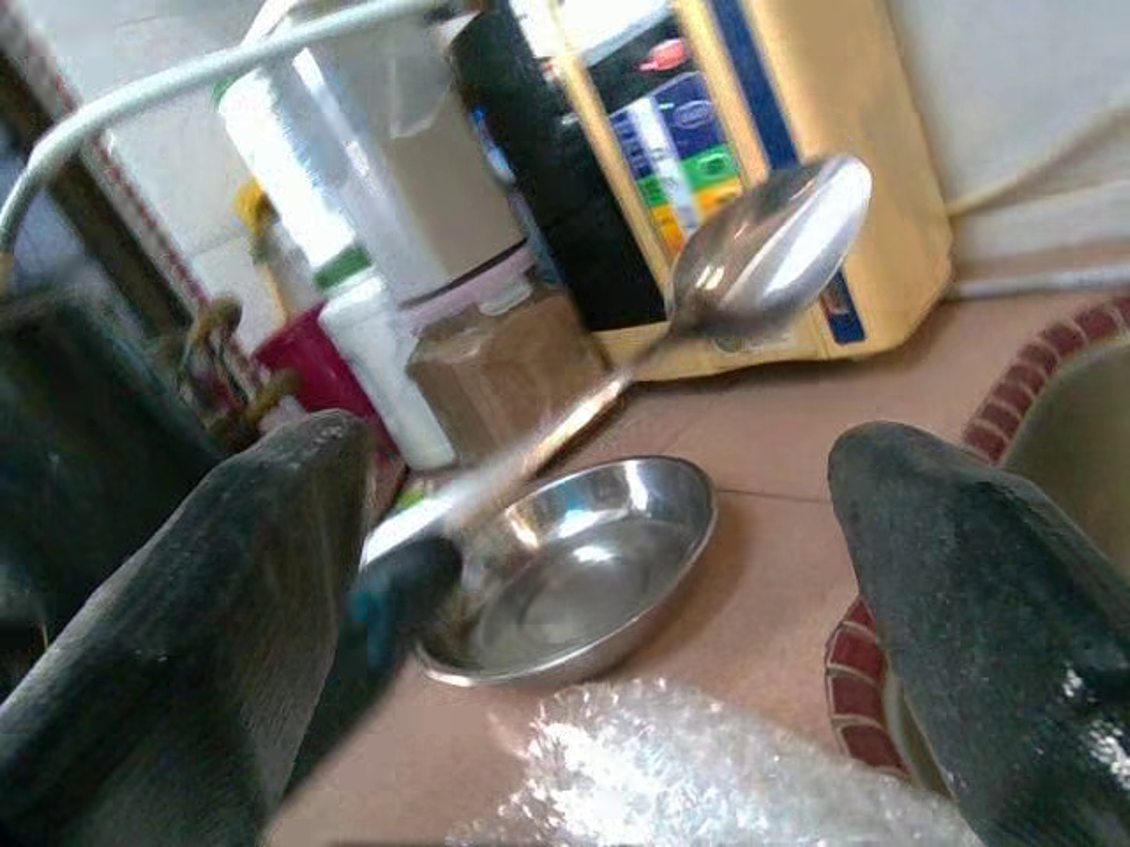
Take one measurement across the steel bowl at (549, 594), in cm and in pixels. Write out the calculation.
Real span ≈ 15.5 cm
Endpoints: (440, 680), (704, 473)
Span in the image = √((704 - 440)² + (680 - 473)²) = 335 px
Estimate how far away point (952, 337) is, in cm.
40.0
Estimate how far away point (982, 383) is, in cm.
35.1
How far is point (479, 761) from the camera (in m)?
0.29
